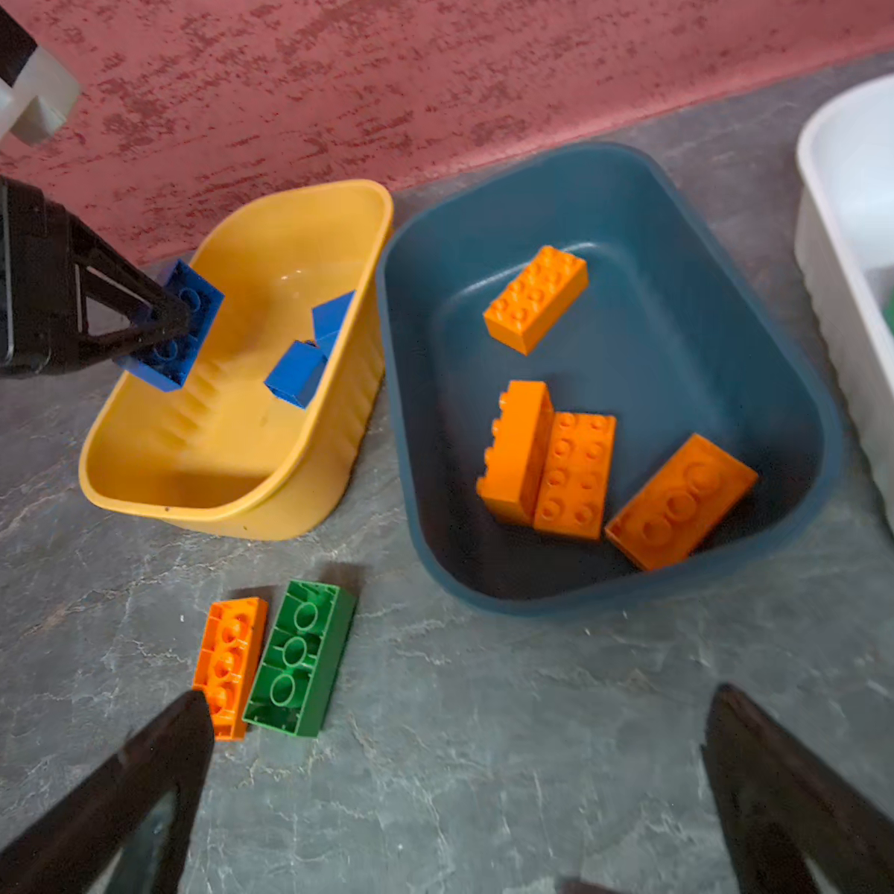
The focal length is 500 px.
In which direction, left or right, would the yellow tub located at [208, 457] travel across the frame if it were brought toward the middle?
=> Right.
Suppose the orange brick located at [700, 482] stays put and the green brick located at [288, 702] gets nudged toward it. Seen from the camera, does the green brick located at [288, 702] slide left or right?
=> Right.
If you tore the picture into two strips with a vertical tear separating the green brick located at [288, 702] from the orange brick located at [700, 482], which strip would the orange brick located at [700, 482] be on, the right or left strip?
=> Right.
